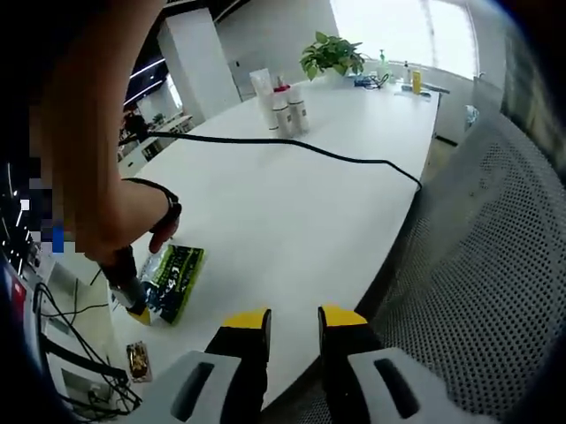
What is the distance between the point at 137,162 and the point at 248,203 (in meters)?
2.21

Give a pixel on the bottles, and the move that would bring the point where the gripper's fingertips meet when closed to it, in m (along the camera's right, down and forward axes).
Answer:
(281, 106), offset (-0.021, -0.310, 0.234)

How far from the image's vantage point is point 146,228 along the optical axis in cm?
10.7

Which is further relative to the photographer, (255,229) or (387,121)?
(387,121)

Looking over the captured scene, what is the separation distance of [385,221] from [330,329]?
0.550ft

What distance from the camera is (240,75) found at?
2.60m

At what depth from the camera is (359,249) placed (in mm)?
195

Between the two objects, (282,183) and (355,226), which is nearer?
(355,226)

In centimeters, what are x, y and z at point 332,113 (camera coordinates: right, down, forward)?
(12.6, -33.8, 49.5)

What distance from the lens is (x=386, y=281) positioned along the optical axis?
0.17 meters

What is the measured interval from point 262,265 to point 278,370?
119 mm

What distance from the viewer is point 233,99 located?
2.44 meters

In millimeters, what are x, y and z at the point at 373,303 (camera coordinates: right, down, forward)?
(80, 79, 160)

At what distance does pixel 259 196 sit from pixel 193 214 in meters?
0.14

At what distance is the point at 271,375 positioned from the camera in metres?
0.13

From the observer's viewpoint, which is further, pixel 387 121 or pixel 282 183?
pixel 387 121

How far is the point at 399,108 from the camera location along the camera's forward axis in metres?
0.47

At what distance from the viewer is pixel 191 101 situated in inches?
79.27
